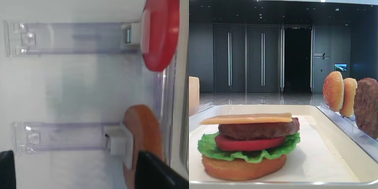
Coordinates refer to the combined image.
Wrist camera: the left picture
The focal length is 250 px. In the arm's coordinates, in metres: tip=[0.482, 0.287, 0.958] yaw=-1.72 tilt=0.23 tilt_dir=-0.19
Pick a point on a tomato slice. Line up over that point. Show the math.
Tomato slice: at (161, 29)
Where the gripper would land: (71, 103)
Gap right in the picture ≈ 0.077 m
Gap up in the picture ≈ 0.074 m
Picture right, in the arm's axes = (cos(yaw), sin(yaw)) = (cos(-1.72), sin(-1.72)) = (-0.149, -0.989)
Picture up, in the arm's axes = (-sin(yaw), cos(yaw)) = (0.989, -0.149)
Move = gap right × picture right + gap up × picture up = 0.077 × (-0.149, -0.989) + 0.074 × (0.989, -0.149) = (0.062, -0.087) m
Goal = tip + move = (0.482, 0.287) + (0.062, -0.087) = (0.544, 0.200) m
Distance to move = √(0.062² + (-0.087)²) = 0.107 m
Already lined up (within 0.02 m)? 0.107 ≥ 0.02, so no
